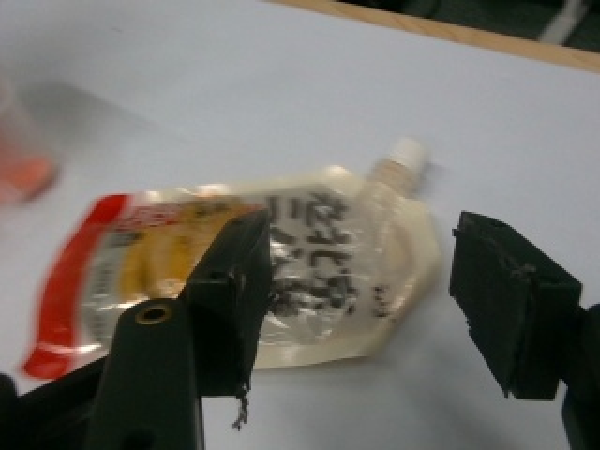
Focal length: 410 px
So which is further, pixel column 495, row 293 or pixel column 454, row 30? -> pixel column 454, row 30
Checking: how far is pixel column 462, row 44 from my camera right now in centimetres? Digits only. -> 25.5
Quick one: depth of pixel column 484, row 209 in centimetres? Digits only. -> 17.7
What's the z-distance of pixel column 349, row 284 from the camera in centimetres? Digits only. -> 15.4
